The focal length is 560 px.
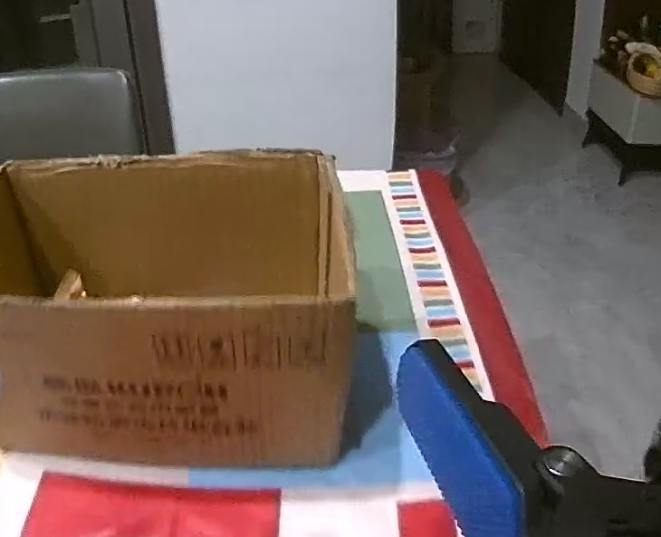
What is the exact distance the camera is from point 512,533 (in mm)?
83

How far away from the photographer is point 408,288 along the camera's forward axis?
0.494 m

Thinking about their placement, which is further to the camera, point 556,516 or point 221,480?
point 221,480

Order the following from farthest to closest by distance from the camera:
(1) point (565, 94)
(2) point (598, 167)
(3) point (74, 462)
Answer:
(1) point (565, 94) > (2) point (598, 167) > (3) point (74, 462)

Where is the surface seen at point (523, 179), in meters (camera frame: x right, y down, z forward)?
(0.776, -0.320, 2.104)

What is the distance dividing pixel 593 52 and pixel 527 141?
0.527 meters

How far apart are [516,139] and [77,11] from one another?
1881 mm

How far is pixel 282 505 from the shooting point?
0.327 metres

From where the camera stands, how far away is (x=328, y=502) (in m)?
0.331

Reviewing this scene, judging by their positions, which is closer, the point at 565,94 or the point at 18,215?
the point at 18,215

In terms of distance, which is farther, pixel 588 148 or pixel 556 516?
pixel 588 148

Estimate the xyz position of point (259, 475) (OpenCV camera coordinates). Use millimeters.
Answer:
(-40, 135, 343)

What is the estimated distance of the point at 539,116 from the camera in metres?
2.599

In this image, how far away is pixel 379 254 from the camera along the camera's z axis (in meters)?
0.532

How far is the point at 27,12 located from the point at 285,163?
341.9 cm

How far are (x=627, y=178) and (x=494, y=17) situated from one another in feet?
5.252

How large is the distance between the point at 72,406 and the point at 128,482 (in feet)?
0.243

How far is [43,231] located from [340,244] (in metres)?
0.236

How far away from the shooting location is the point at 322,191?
367 mm

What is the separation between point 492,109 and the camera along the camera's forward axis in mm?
2651

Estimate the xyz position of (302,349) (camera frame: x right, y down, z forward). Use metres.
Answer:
(-0.012, 0.039, 0.267)

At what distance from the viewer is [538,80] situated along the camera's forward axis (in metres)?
2.820

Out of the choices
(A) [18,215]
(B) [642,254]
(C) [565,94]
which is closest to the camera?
(A) [18,215]
